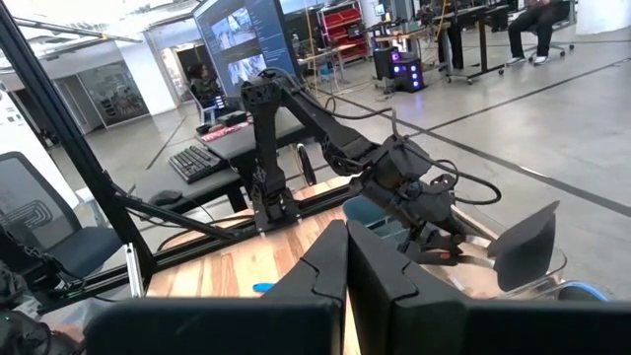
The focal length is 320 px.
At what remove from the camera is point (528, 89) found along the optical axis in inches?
150.31

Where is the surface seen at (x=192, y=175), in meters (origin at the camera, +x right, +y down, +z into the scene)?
(-0.464, -0.013, 1.205)

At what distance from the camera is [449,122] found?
3577 mm

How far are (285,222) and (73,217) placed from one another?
74.91 inches

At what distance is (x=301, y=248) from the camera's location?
780 mm

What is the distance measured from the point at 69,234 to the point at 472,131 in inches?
136.38

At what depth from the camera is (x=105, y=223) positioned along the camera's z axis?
2063mm

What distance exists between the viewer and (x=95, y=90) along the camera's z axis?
17.385ft

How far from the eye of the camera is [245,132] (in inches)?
54.01

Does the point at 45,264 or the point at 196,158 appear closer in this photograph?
the point at 45,264

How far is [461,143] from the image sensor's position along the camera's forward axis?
3022 mm

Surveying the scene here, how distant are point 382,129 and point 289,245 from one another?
3300 millimetres

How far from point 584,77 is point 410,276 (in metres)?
4.905

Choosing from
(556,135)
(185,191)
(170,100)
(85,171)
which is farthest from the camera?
(170,100)

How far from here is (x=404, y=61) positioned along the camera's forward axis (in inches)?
200.72

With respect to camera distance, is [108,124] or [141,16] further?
[108,124]

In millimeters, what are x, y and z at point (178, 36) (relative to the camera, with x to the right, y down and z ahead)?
(-2298, -2375, 5345)

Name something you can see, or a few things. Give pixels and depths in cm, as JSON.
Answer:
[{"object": "keyboard", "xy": [197, 164], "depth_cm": 128.5}, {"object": "office chair", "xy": [44, 237], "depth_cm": 189.9}]
